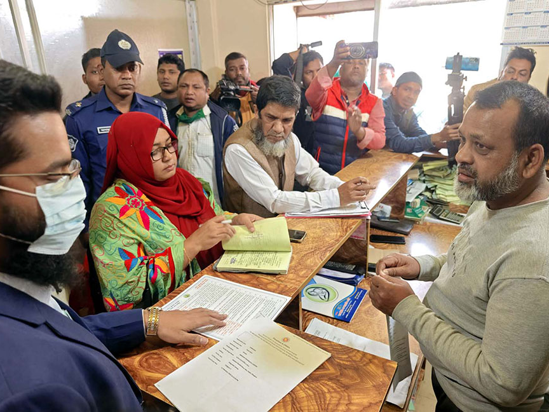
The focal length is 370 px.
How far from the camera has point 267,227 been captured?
1.50 meters

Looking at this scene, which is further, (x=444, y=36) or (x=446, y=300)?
(x=444, y=36)

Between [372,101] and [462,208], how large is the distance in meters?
1.09

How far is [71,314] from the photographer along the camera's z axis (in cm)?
89

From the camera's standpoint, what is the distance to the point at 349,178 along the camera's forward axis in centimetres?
234

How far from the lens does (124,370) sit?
771 millimetres

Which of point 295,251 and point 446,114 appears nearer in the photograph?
point 295,251

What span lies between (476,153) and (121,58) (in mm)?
2264

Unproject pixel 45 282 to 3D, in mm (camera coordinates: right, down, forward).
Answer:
(-405, 136, 653)

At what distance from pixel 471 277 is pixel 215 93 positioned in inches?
131

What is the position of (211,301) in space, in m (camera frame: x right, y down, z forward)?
(-0.20, 0.30, 1.17)

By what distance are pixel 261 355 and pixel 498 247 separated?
0.67m

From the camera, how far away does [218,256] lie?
5.89ft

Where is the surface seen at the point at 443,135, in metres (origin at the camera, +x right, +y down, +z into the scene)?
(1.34, -0.56, 2.91)

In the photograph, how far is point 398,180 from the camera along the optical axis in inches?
91.7

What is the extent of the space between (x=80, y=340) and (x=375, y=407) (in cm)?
61

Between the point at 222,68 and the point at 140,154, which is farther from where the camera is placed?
the point at 222,68

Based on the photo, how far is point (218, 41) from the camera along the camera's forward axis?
4.94 metres

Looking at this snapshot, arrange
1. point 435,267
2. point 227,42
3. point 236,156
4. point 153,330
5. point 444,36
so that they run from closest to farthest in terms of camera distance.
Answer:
point 153,330 < point 435,267 < point 236,156 < point 444,36 < point 227,42

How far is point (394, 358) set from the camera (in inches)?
46.9

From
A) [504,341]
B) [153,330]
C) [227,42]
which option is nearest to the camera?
[504,341]

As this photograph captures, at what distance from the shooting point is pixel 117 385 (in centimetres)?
70

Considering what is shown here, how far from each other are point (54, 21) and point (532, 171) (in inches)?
143
